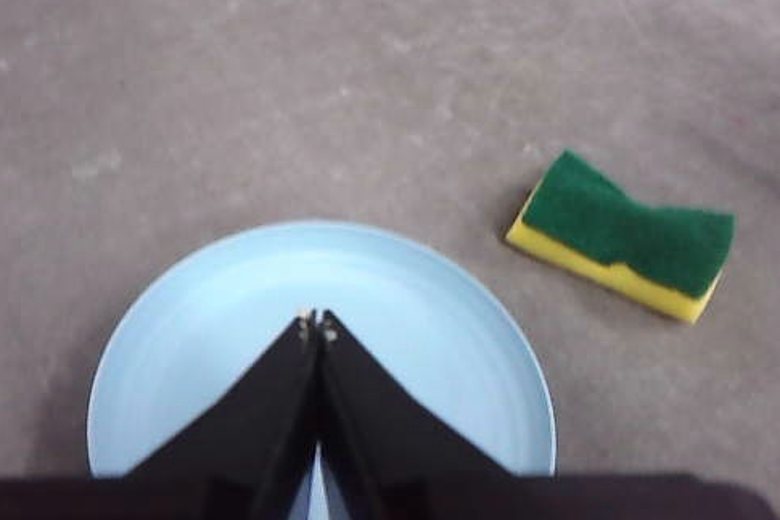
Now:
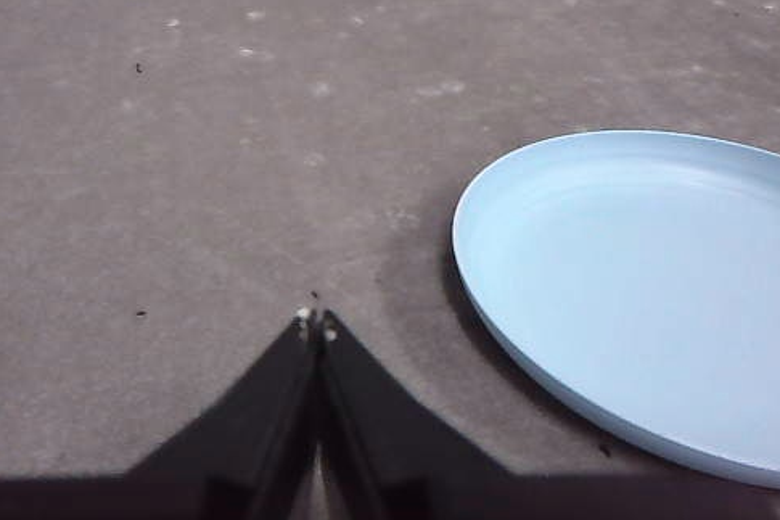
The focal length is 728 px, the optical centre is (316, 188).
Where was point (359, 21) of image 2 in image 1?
[5, 69]
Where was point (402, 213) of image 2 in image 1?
[54, 365]
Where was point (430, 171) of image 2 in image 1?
[83, 295]
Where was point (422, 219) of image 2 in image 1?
[74, 370]
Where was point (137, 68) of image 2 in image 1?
out of view
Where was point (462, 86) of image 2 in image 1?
[119, 157]
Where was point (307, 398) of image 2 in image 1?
on the gripper
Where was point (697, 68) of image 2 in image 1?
[344, 91]
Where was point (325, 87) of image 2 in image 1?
out of view
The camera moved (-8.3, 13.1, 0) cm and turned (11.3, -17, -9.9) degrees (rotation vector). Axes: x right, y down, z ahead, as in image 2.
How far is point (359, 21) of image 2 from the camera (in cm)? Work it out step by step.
In image 1: (5, 69)
Lens distortion: small
Corrected for the turn = (5, 69) rotated by (-11.3, 17, 9.9) degrees = (251, 188)
Shift in y = 188 - 21 = 167 px
Pixels from centre = 188 - 188 = 0 px
Depth = (focal length * move down - pixels from centre * move ahead) / shift = (728 * 13.1 - 0 * 0) / 167 = (9536.8 - 0) / 167 = 9536.8 / 167 = 57.1 cm
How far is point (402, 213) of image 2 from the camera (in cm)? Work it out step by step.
In image 1: (54, 365)
Lens distortion: small
Corrected for the turn = (54, 365) rotated by (-11.3, 17, 9.9) degrees = (233, 479)
Shift in y = 479 - 213 = 266 px
Pixels from centre = 479 - 188 = 291 px
Depth = (focal length * move down - pixels from centre * move ahead) / shift = (728 * 13.1 - 291 * 0) / 266 = (9536.8 - 0) / 266 = 9536.8 / 266 = 35.9 cm
